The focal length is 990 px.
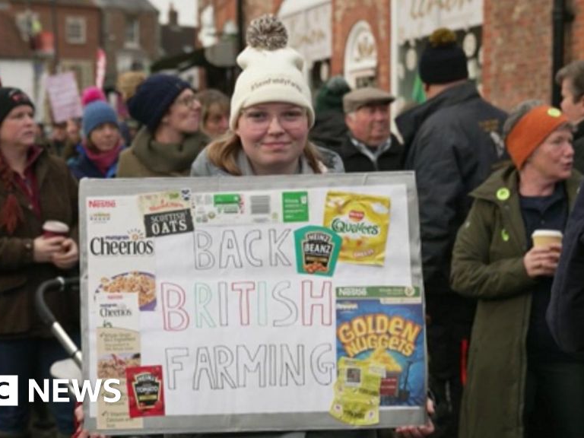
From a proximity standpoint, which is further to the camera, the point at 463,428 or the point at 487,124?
the point at 487,124

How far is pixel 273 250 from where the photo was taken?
9.07 feet

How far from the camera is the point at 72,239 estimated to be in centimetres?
506

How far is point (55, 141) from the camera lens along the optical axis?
15.0 metres

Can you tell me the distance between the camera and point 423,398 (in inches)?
107

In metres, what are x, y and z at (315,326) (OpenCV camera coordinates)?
(0.07, 0.30, 2.75)

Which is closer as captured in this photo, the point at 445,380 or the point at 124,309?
the point at 124,309

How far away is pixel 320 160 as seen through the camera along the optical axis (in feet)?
10.5

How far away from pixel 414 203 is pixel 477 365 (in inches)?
71.5

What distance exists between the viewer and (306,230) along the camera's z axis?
2748 millimetres

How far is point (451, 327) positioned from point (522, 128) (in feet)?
4.50

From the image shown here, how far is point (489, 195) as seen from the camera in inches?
174

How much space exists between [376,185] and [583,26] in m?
7.84

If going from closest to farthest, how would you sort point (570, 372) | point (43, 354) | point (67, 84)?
point (570, 372) → point (43, 354) → point (67, 84)

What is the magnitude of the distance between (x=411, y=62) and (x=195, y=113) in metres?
8.84

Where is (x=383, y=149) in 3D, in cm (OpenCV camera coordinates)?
(57, -43, 622)

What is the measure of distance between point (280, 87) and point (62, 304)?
7.96ft

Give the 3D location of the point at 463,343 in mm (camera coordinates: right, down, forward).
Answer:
(896, 650, 5203)

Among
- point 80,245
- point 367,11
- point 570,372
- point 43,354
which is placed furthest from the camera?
point 367,11

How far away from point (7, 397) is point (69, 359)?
0.51 metres

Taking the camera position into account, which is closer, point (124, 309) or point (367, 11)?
point (124, 309)

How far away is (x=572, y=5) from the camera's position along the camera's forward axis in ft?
33.2

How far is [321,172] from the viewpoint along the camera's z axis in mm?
3116
